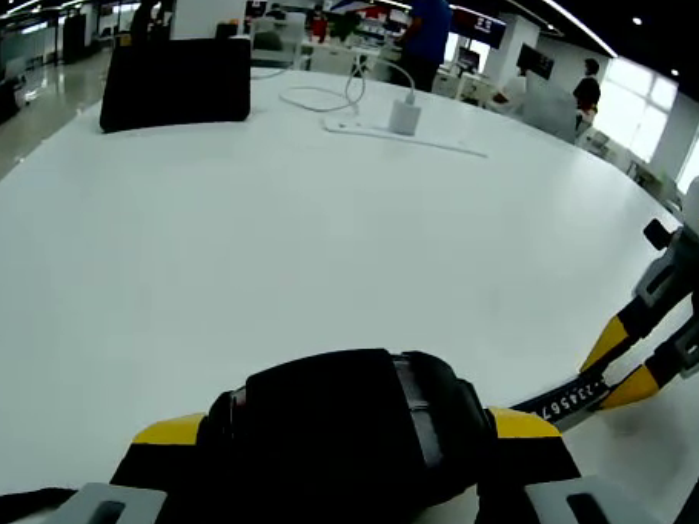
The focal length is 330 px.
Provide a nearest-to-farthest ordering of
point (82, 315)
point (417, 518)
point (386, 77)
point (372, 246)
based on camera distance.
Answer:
point (417, 518)
point (82, 315)
point (372, 246)
point (386, 77)

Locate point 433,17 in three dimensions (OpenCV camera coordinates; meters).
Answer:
(0.704, -2.088, 2.159)

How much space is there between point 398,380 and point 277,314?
12.6 cm

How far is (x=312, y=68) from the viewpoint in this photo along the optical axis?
2.775 metres

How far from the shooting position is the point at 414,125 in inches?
19.28

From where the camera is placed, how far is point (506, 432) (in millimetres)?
80

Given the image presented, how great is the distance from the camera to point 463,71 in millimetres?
3006

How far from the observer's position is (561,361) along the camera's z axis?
0.194 meters

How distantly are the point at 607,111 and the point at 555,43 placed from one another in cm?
186.8

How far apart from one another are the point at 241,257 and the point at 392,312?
4.19 inches

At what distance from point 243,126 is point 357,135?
162 mm

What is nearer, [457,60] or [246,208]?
[246,208]

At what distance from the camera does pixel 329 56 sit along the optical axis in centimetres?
273.3

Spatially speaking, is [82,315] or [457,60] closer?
[82,315]

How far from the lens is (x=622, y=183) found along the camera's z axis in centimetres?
90.1

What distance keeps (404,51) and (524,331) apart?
2.934 metres

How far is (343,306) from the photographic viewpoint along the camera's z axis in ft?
0.656

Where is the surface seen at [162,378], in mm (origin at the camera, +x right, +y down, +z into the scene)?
(-94, 58, 137)

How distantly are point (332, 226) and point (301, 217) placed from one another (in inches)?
1.04

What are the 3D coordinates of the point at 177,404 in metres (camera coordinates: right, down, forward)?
(-0.082, 0.068, 0.130)

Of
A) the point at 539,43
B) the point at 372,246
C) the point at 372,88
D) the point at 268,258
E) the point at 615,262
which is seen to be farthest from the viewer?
the point at 539,43

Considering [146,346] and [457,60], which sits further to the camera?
[457,60]

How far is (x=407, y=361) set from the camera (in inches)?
2.99
